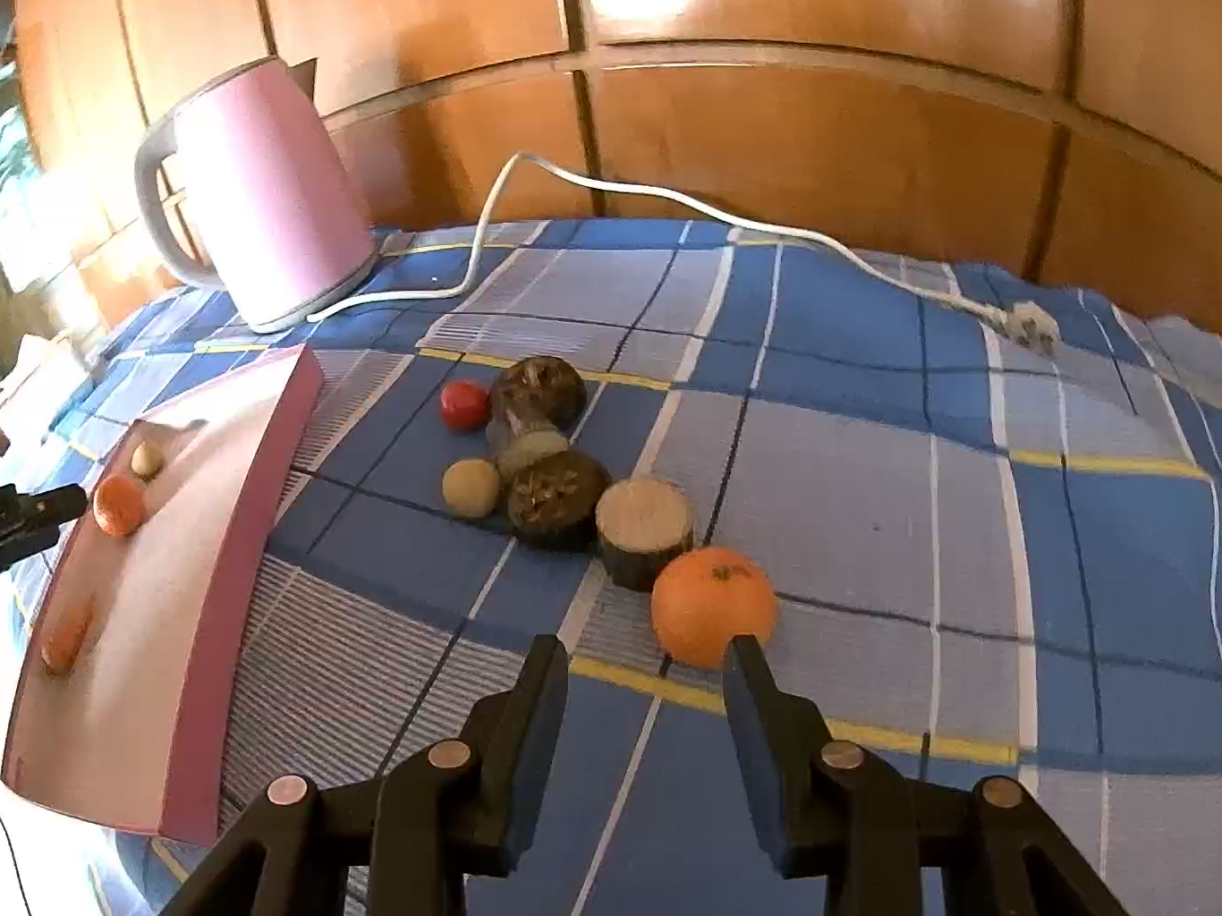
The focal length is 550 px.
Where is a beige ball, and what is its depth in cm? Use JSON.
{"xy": [471, 487], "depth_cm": 21.9}
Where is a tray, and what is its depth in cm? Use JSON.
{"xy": [236, 594], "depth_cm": 19.0}
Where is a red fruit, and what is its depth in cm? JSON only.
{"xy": [464, 402], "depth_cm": 25.9}
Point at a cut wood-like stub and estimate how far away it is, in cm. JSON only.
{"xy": [646, 529], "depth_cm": 19.2}
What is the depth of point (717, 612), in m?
0.162
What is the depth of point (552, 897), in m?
0.129
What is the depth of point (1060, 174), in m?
0.279
